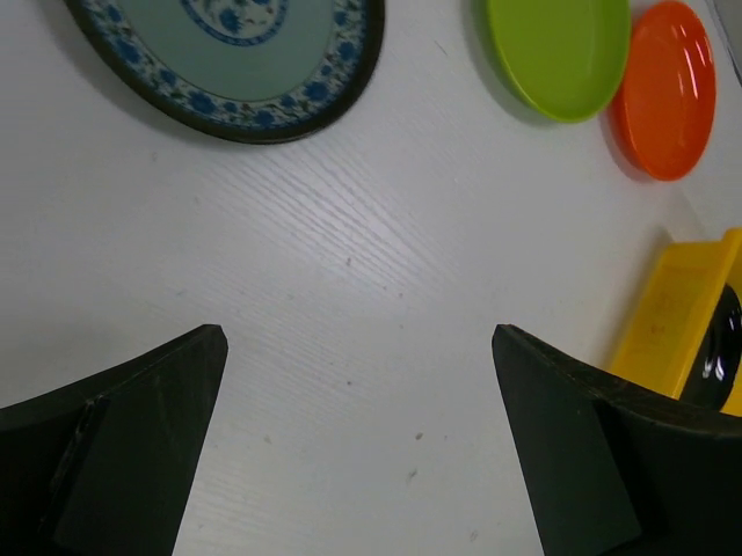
Q: If this photo were rotated 180 degrees, would the lime green plate seen at column 562, row 49 end up left of centre?
A: Yes
Q: On a centred gripper, which side is a bumper pad against the teal patterned plate seen at column 246, row 70 least needed, left or right?
A: Right
